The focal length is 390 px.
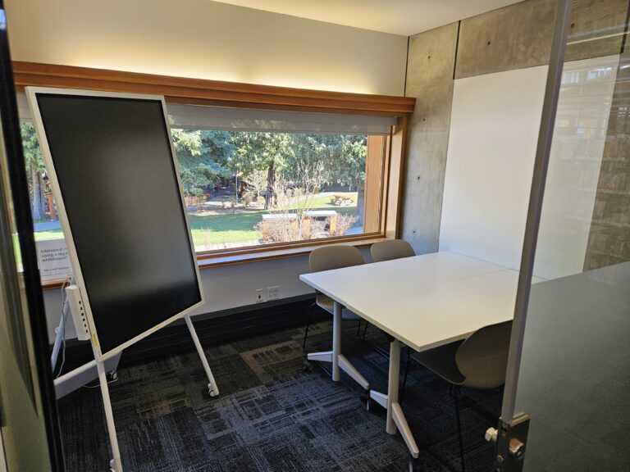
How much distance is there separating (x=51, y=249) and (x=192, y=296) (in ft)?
3.36

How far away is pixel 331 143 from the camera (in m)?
3.78

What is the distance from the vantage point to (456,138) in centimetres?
343

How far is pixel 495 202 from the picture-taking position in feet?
10.4

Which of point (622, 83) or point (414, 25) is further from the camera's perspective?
point (414, 25)

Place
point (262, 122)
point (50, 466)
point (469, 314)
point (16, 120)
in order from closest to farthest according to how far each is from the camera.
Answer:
point (16, 120), point (50, 466), point (469, 314), point (262, 122)

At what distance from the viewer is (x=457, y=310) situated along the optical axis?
2225mm

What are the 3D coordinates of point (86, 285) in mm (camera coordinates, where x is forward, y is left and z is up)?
(1872, 1085, -236)

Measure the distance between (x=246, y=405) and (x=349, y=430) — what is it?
0.69 m

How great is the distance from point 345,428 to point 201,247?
1.85 meters

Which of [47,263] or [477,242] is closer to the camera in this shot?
[47,263]

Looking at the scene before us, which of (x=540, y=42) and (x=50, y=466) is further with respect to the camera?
(x=540, y=42)

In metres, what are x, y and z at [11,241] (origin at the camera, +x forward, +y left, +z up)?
(0.50, 0.39, -0.01)

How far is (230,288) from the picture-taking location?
336 centimetres

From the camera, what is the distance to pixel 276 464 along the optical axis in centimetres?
208

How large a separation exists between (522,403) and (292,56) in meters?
3.13

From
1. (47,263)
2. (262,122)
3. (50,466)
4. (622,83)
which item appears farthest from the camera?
(262,122)

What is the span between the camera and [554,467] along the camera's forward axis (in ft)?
3.63

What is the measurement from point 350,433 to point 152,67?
2757mm

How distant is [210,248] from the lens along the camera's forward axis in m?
3.39

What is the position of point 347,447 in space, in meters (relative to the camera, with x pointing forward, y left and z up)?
(2.19, -0.18, -1.18)

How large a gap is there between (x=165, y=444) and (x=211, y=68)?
2.57m

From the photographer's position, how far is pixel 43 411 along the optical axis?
54 centimetres
